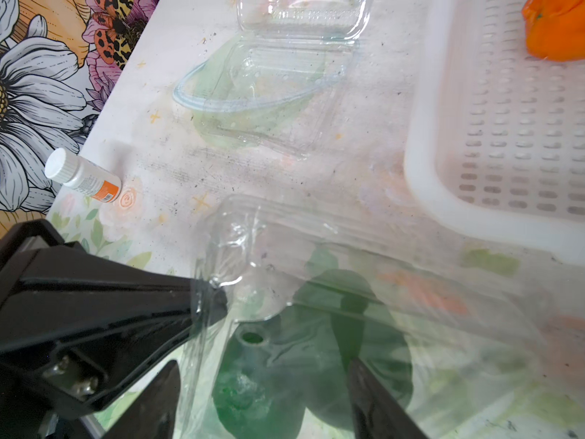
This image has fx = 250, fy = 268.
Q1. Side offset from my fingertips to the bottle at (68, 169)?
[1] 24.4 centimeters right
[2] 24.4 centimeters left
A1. 2

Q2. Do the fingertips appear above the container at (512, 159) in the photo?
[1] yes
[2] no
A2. 2

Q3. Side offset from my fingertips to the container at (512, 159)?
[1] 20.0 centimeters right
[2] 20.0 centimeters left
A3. 1

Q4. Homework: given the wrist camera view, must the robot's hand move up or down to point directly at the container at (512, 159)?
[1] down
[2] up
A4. 2

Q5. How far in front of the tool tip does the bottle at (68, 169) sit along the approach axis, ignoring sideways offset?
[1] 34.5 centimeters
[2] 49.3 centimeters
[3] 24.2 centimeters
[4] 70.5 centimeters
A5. 3

